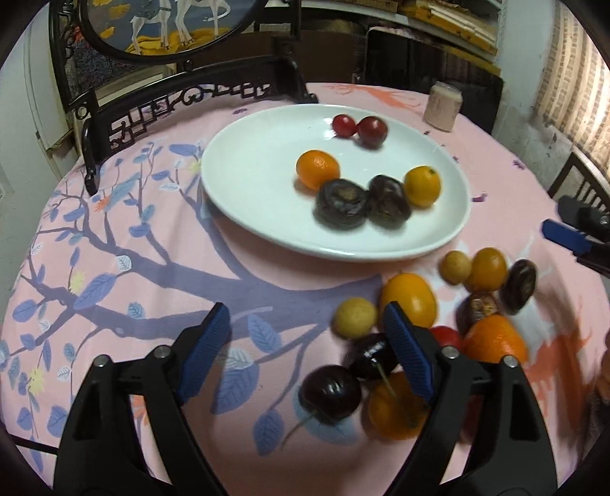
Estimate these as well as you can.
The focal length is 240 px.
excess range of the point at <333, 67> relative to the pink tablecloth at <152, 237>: 696 millimeters
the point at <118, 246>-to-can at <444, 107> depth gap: 158 millimeters
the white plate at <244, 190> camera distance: 195 millimeters
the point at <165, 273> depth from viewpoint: 150 millimeters
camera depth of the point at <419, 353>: 72 millimeters
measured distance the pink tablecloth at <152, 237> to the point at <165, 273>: 44 millimeters
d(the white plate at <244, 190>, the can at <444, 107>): 390 millimeters
